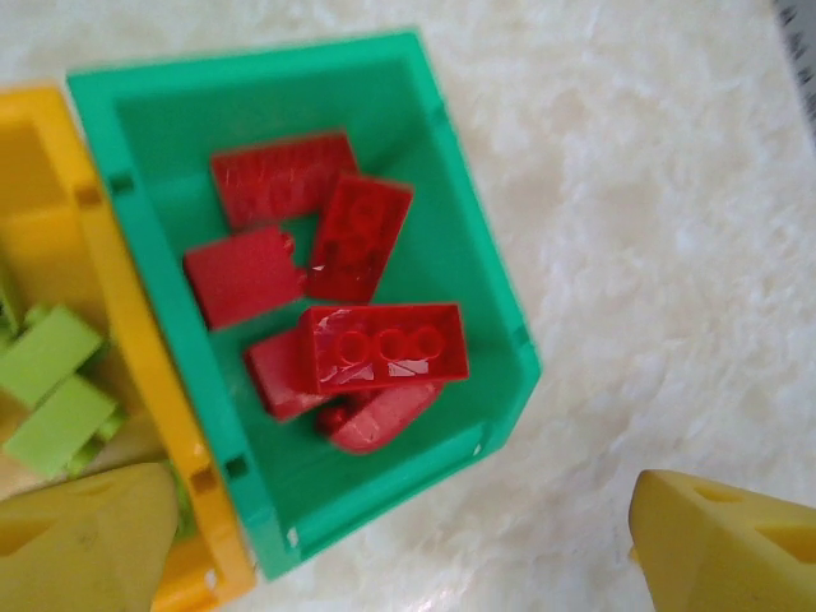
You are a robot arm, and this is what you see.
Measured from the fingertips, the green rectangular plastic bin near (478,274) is 11.5 cm away.
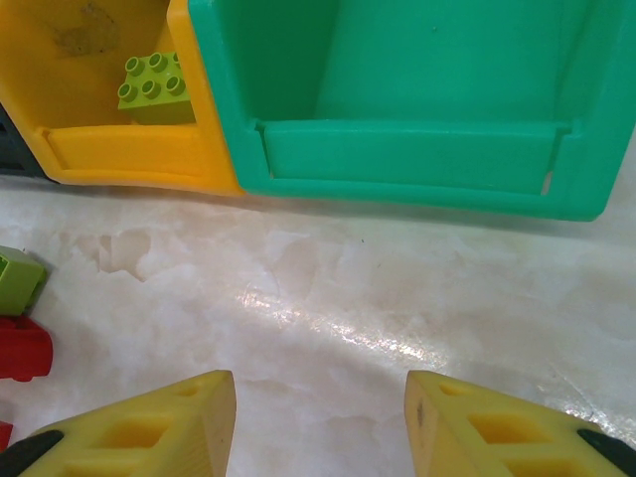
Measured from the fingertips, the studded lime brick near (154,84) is 17.8 cm away.
